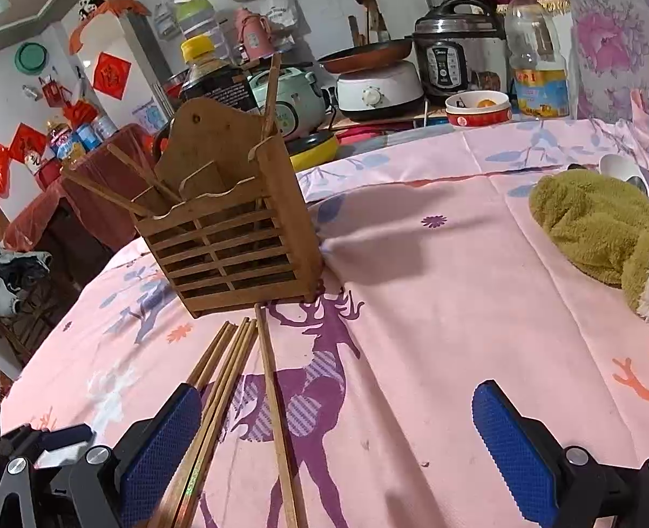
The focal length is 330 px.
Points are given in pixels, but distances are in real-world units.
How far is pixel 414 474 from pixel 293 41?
2351 mm

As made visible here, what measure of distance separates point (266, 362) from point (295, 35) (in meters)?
2.322

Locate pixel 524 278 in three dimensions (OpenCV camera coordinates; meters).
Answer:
(0.149, 0.008, 0.218)

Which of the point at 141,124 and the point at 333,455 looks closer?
the point at 333,455

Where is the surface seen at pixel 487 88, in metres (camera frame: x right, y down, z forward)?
(0.386, -0.433, 0.653)

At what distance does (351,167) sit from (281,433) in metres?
0.408

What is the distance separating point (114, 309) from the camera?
41.5cm

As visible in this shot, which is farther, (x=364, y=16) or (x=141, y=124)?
(x=141, y=124)

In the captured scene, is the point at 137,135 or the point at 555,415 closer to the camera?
the point at 555,415

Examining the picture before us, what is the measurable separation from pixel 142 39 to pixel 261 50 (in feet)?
3.370

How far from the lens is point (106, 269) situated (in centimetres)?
59.6

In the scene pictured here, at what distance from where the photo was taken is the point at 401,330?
218 mm

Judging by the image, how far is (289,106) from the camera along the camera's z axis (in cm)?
79.2

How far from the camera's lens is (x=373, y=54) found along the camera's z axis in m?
0.652

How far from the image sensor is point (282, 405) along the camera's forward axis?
0.664ft

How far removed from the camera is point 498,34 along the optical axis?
576 mm

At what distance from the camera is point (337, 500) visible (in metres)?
0.139

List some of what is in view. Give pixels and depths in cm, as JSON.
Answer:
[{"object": "single chopstick", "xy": [280, 432], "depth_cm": 18.2}, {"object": "slatted wooden utensil holder", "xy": [234, 237], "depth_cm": 26.7}, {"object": "pink tablecloth", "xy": [445, 291], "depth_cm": 23.6}, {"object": "chopsticks", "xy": [223, 405], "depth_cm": 21.4}]
